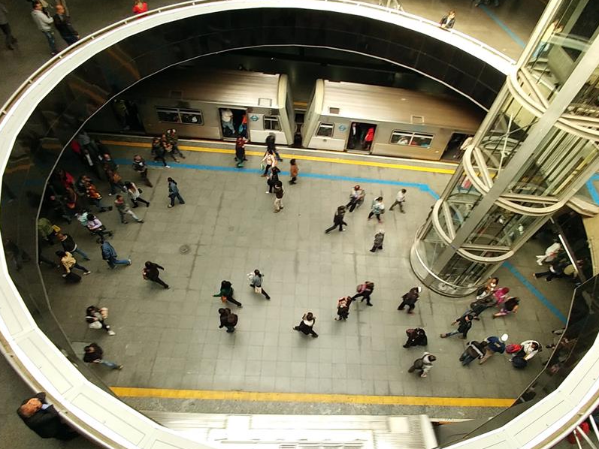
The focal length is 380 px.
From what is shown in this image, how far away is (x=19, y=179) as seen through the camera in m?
9.37

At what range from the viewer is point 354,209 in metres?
14.7

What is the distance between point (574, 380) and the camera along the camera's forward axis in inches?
251

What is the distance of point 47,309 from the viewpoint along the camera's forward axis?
27.8 ft

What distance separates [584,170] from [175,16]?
1332cm

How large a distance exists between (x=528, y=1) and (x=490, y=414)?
17.9m

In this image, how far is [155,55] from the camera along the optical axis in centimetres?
1402

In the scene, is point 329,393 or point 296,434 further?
point 329,393

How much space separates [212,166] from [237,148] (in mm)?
1507

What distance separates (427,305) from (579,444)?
657cm

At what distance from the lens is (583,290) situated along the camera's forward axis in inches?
381

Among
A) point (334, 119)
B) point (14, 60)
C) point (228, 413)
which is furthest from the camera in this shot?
point (334, 119)

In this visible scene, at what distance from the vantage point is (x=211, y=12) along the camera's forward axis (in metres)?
13.9

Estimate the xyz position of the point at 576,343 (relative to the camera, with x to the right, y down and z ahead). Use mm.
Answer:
(6262, 2695, 8171)

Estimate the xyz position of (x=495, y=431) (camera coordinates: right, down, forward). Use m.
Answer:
(3.08, 3.25, 5.71)

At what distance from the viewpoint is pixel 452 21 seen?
13529 mm

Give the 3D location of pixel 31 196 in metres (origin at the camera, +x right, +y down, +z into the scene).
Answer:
(-6.86, -0.72, 10.09)

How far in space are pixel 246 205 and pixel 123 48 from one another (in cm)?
657

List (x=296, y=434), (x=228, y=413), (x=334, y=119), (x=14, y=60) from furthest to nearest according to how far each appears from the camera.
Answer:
(x=334, y=119) → (x=14, y=60) → (x=228, y=413) → (x=296, y=434)

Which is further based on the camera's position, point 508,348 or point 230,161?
point 230,161

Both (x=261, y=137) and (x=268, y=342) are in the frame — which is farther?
(x=261, y=137)

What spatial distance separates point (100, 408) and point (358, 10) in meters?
14.9

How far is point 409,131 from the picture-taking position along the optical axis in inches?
630
